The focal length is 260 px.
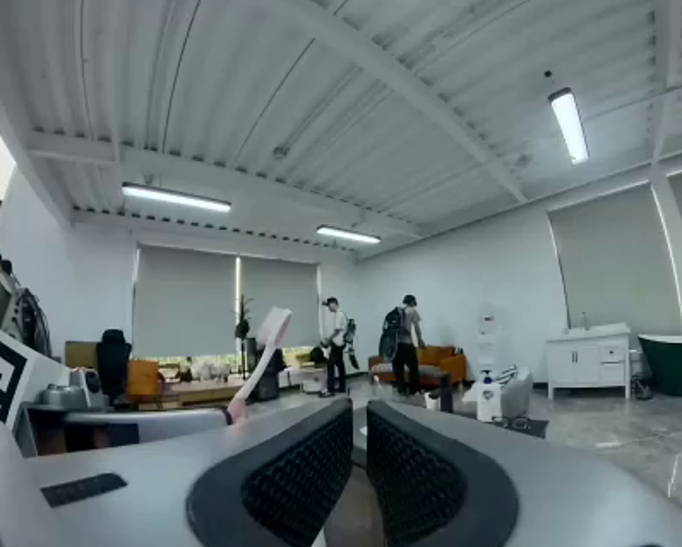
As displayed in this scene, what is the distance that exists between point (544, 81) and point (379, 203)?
2.527 meters

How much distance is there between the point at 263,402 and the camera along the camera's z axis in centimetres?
380.6

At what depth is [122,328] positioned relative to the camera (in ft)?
10.680

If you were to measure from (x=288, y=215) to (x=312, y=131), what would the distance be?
6.361ft

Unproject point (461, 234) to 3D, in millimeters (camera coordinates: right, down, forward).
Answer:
(2070, -680, 4125)

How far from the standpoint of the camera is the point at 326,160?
2.609 m

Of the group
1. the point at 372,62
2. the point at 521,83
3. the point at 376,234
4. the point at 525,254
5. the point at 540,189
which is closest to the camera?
the point at 372,62

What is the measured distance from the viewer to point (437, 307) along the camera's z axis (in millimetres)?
4337

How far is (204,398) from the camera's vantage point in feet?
9.831

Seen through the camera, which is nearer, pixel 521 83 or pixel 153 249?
pixel 521 83

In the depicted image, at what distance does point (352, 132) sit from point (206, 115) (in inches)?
50.60

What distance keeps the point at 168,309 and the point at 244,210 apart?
6.593 ft

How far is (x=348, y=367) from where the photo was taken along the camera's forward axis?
490.0cm

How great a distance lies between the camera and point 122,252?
11.140 feet

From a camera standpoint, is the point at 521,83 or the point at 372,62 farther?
the point at 521,83

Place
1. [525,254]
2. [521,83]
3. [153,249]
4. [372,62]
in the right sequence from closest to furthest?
[372,62]
[521,83]
[525,254]
[153,249]

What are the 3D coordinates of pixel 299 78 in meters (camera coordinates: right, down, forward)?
(-0.322, -1.402, 1.593)

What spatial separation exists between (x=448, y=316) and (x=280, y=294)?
10.139 feet

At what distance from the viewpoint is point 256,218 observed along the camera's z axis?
402.5 centimetres

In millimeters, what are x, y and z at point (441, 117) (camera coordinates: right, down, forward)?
(781, -1246, 1774)

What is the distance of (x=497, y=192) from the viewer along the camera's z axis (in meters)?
3.293

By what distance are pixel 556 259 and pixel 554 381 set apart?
1.673 metres

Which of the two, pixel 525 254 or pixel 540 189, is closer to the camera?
pixel 540 189
